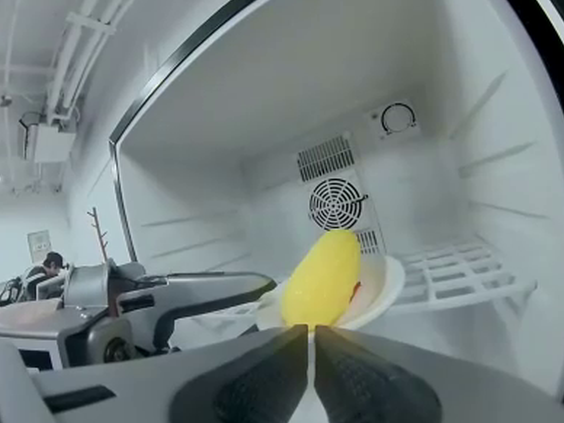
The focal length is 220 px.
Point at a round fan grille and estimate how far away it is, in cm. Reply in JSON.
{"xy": [335, 201], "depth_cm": 32.0}
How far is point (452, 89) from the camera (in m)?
0.165
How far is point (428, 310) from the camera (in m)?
0.133
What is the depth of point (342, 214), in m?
0.319
